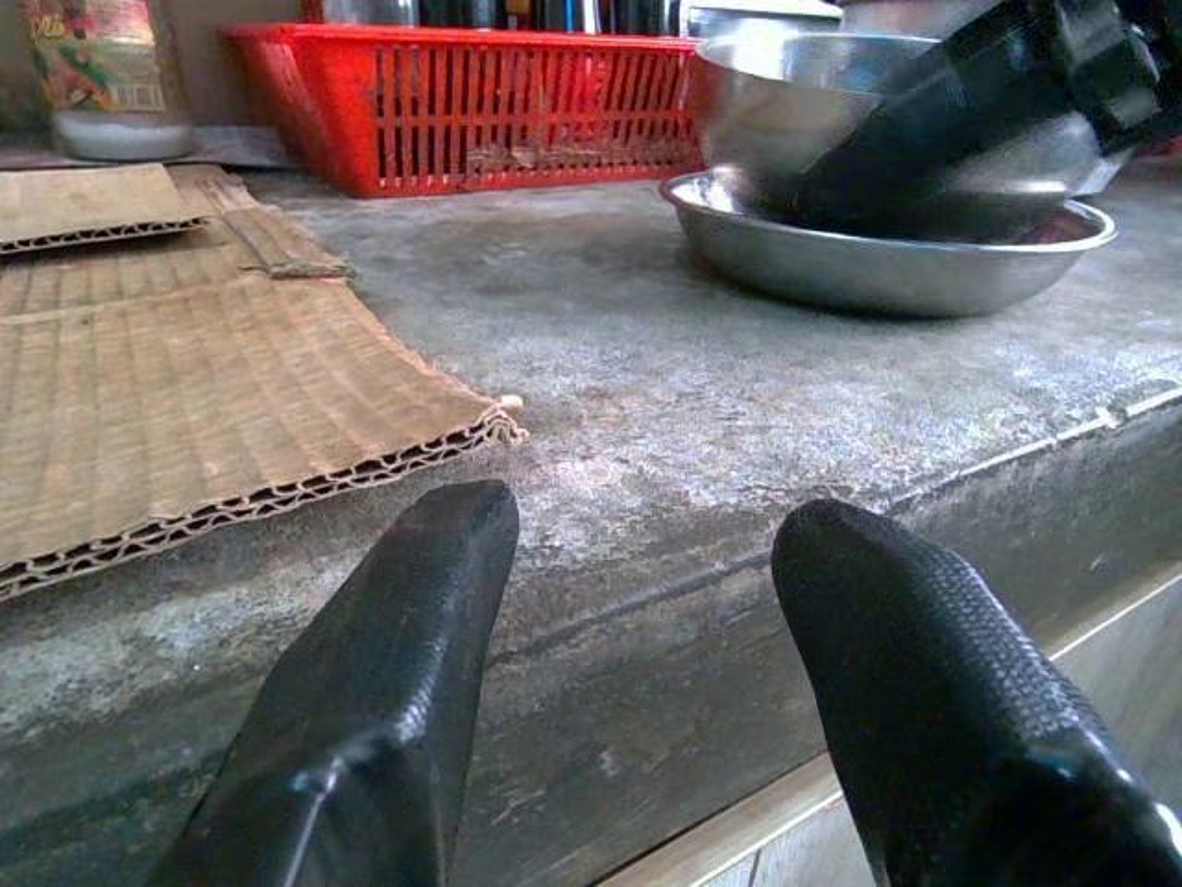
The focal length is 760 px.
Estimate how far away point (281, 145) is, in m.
0.510
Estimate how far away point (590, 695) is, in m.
0.131
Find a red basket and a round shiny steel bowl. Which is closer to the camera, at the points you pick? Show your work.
Red basket: pixel (396, 111), depth ~ 39.9 cm
Round shiny steel bowl: pixel (916, 278), depth ~ 23.5 cm
Compare the depths: 23.5 < 39.9
Closer to the camera: round shiny steel bowl
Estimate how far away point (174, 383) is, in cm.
17.8
